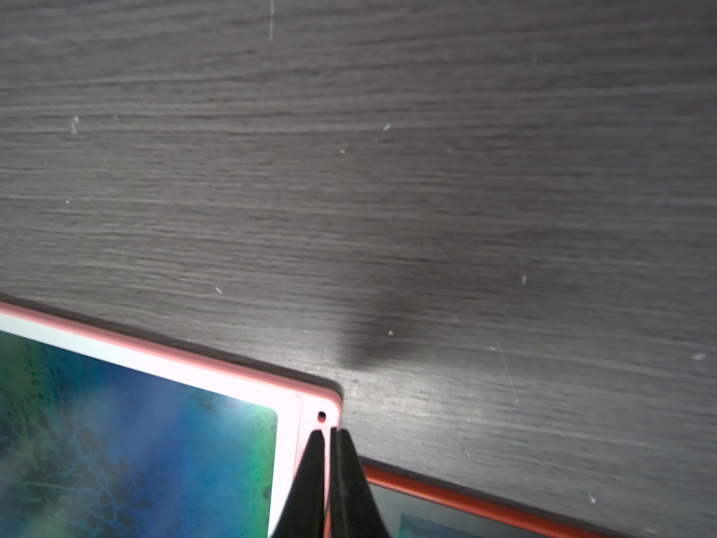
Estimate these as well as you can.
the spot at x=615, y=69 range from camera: 8 centimeters.
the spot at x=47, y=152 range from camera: 11 centimeters.
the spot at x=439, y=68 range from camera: 8 centimeters.
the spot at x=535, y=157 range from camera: 9 centimeters.
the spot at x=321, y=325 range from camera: 11 centimeters.
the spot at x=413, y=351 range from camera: 11 centimeters.
